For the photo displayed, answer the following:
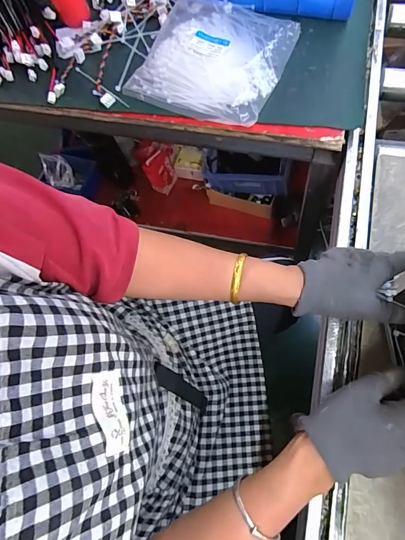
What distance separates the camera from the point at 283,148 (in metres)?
0.50

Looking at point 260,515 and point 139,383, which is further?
point 139,383

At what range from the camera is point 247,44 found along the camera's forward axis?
51.5cm

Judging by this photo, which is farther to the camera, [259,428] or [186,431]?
[259,428]

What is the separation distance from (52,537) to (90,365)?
112mm

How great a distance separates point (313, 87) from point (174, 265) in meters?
0.34

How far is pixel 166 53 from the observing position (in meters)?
0.52

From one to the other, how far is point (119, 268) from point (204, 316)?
0.780ft

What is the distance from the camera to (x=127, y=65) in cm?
56.7

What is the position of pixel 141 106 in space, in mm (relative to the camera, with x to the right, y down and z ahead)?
(-83, -242, 534)

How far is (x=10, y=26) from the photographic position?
57.3 centimetres

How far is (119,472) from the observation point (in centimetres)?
28.7

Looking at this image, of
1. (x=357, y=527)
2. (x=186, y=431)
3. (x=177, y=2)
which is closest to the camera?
(x=357, y=527)

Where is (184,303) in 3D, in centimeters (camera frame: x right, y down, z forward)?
(-2.3, 5.7, 58.2)

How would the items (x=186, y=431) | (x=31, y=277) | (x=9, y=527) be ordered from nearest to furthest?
(x=9, y=527) < (x=31, y=277) < (x=186, y=431)

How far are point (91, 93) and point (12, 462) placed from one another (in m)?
0.51

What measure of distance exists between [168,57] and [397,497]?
64.0cm

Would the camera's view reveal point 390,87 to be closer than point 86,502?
No

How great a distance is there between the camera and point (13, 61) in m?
0.58

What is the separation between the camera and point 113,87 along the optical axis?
548 millimetres

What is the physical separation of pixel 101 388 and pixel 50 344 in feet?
0.20

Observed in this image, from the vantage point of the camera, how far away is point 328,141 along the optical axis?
1.523 feet

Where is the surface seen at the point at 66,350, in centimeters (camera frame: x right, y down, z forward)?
(-9.9, 6.1, 27.6)
